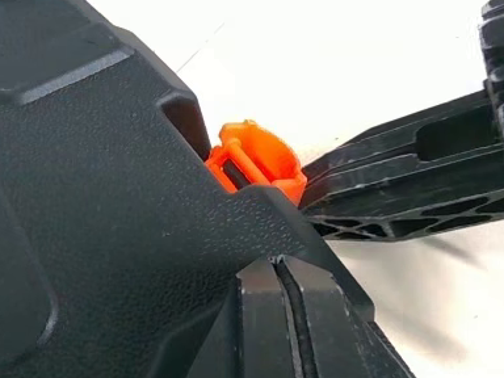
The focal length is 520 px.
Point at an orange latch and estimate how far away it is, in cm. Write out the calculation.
Position in the image: (253, 156)
Edges: (218, 145), (303, 186)
Span in the image = √((303 - 218)² + (186 - 145)²) = 94 px
Real span ≈ 2.7 cm
Distance from the camera = focal length · real span / span in the image = 520 · 2.7 / 94 = 14.9 cm
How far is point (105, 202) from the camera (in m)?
0.12
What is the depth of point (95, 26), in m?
0.15
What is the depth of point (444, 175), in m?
0.13
